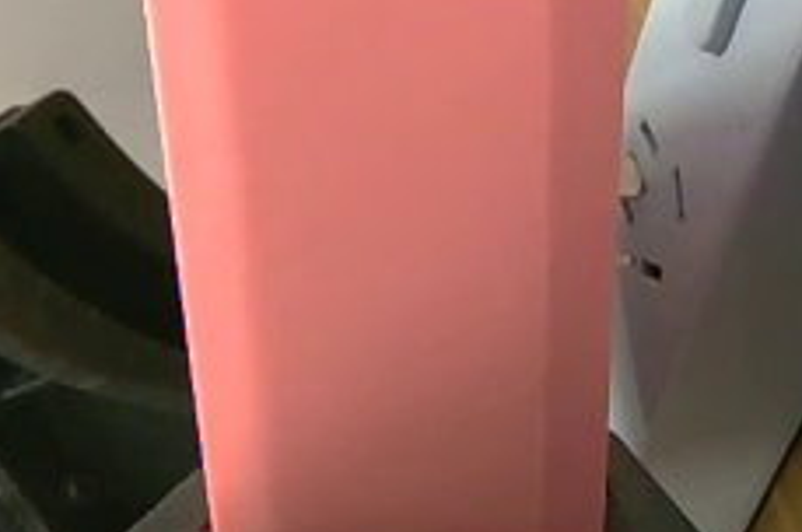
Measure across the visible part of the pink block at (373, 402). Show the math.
True span ≈ 3.0 cm
Opposite edges: (197, 402), (604, 402)
Apparent span = 604 - 197 = 407 px
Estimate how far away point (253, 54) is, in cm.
8.9
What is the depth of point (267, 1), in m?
0.087
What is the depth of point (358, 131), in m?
0.092
